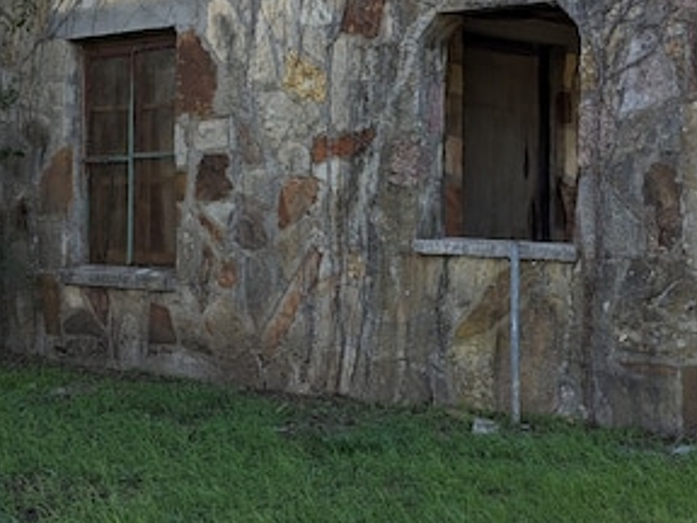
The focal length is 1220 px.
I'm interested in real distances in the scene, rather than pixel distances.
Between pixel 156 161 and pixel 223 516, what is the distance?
13.4ft

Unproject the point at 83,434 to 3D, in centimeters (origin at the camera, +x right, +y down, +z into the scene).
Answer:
(-130, 85, 604)

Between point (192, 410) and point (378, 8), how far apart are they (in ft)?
8.16

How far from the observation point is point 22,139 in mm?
8905

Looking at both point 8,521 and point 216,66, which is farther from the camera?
point 216,66

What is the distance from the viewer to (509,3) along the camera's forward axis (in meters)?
6.44

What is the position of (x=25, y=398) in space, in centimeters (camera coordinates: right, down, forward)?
(-187, 79, 710)

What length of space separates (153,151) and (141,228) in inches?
21.6

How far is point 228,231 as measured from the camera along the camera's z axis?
7.58m

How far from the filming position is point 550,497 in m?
4.81

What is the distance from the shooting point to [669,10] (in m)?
5.92

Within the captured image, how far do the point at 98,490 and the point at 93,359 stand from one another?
3.53 metres

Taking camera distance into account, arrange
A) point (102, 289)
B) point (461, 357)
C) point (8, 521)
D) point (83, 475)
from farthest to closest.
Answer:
point (102, 289), point (461, 357), point (83, 475), point (8, 521)

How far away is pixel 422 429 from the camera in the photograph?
6.15m

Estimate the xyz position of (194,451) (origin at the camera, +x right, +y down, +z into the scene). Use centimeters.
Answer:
(-71, 87, 567)

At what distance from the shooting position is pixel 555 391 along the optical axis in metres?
6.32

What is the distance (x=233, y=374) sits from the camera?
7579mm

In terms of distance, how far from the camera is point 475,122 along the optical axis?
29.6 ft

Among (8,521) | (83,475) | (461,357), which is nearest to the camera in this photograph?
(8,521)

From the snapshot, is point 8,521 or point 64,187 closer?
point 8,521

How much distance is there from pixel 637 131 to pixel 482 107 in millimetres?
3138

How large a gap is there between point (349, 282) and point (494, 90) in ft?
9.11
